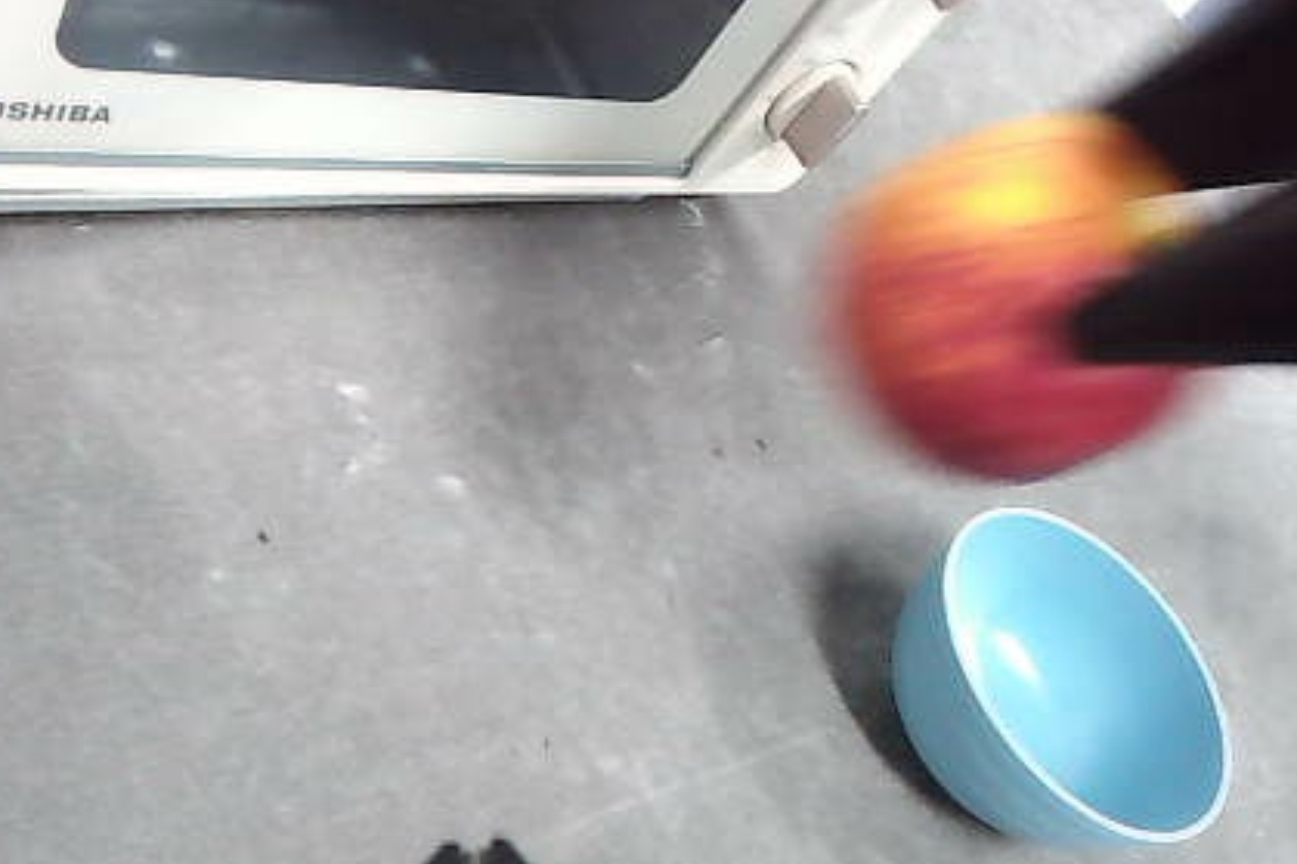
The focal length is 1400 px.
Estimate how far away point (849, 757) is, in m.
0.476
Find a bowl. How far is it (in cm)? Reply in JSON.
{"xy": [1057, 695], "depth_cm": 52.4}
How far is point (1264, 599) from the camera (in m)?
0.651
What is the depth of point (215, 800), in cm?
36.1
